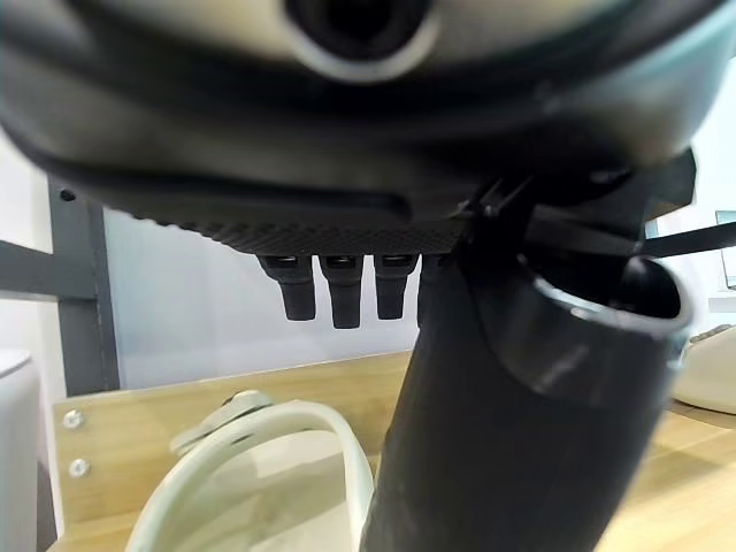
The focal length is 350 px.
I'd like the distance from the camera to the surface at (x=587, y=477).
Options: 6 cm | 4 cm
6 cm
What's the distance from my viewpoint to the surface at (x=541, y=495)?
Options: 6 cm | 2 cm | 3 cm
6 cm
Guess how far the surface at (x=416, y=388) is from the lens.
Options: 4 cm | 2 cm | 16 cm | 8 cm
8 cm
